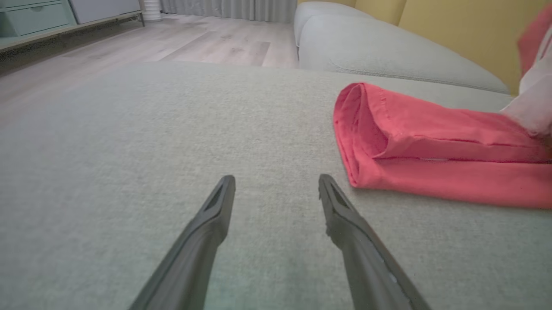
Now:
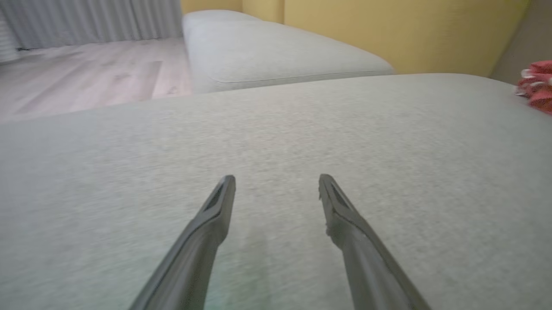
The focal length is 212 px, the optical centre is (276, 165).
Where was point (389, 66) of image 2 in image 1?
[504, 87]
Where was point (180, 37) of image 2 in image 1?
[288, 23]
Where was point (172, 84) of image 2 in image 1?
[276, 64]
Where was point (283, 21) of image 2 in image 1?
[397, 23]
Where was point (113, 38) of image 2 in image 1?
[231, 15]
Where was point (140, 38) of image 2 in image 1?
[254, 18]
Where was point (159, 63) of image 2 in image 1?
[268, 44]
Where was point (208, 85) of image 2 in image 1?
[329, 69]
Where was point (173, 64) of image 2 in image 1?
[279, 47]
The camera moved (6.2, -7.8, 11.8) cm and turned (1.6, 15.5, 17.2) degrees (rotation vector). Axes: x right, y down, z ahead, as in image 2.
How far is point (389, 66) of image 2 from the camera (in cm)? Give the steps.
Match in image 1: (504, 87)
Lens distortion: too large to triangulate
Depth: about 59.7 cm
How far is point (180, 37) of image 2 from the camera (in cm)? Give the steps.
Match in image 1: (288, 23)
Lens distortion: small
With the camera's turn undone = (288, 23) rotated by (-1.6, -15.5, -17.2) degrees = (187, 36)
Shift in x = 187 - 180 = 7 px, too small to triangulate
Depth: about 282.6 cm
